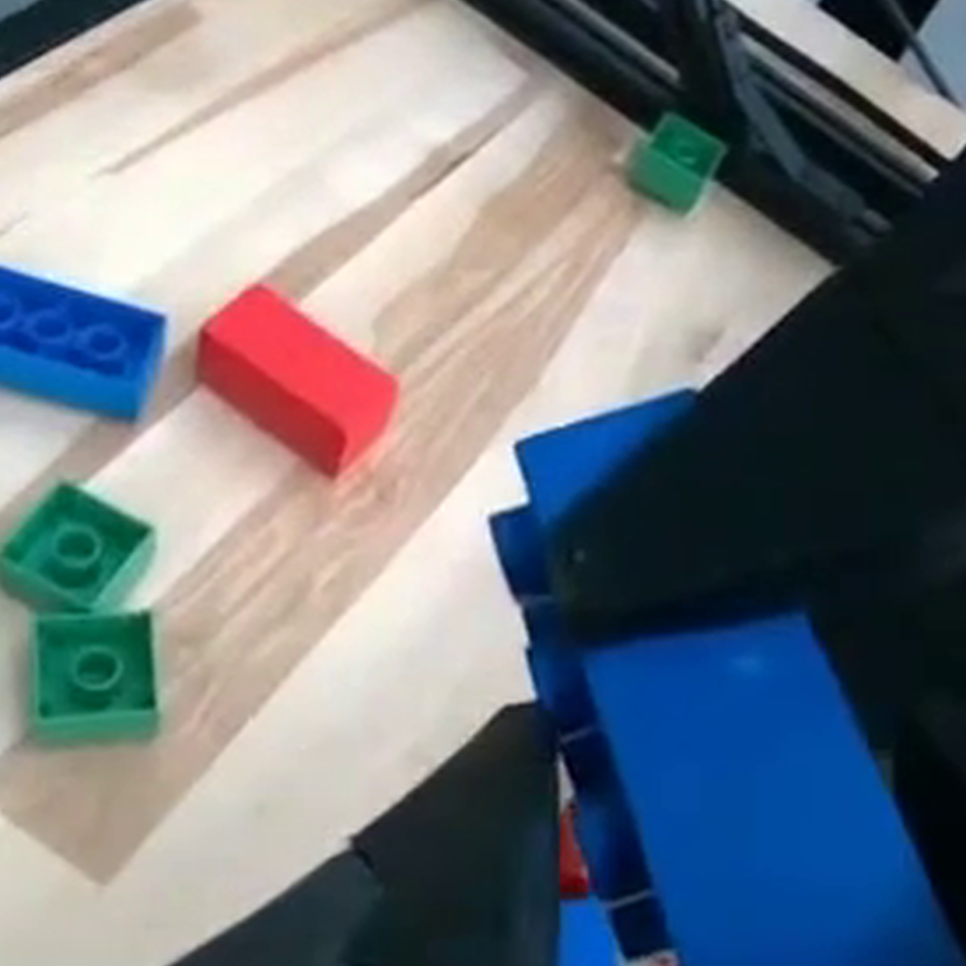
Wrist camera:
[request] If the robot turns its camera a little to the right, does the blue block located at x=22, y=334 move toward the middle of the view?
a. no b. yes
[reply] a.
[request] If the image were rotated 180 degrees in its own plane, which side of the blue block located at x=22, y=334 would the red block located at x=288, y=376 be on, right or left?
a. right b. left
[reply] b.
